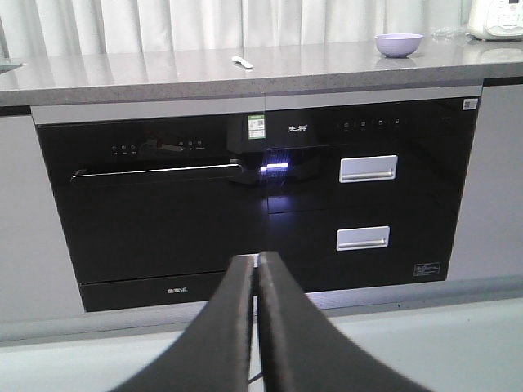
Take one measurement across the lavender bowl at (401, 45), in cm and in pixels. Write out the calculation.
Actual span ≈ 10.9 cm
Endpoints: (377, 45), (417, 45)
Span in pixels = 417 - 377 = 40 px
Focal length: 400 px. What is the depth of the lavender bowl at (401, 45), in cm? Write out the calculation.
Distance = focal length × actual span / span in pixels = 400 × 10.9 / 40 = 109.0 cm
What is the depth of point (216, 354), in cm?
6.9
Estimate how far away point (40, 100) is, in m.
0.991
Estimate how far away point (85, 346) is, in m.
1.307
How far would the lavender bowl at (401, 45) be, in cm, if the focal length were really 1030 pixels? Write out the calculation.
Distance = focal length × actual span / span in pixels = 1030 × 10.9 / 40 = 280.7 cm
